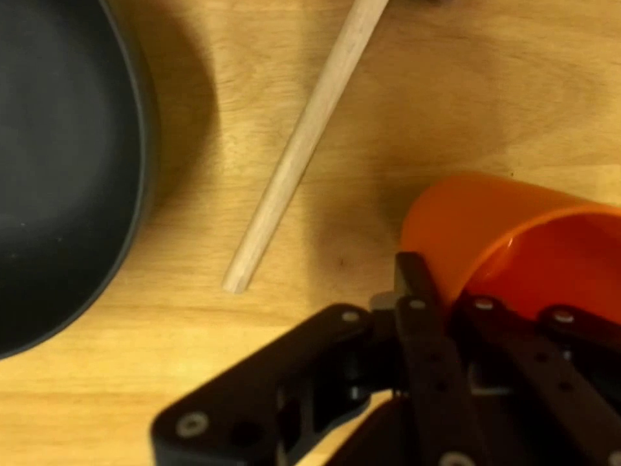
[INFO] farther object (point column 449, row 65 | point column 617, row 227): point column 449, row 65
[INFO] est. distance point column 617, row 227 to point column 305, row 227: 127 millimeters
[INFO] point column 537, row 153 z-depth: 207 millimeters
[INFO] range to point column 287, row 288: 232 millimeters
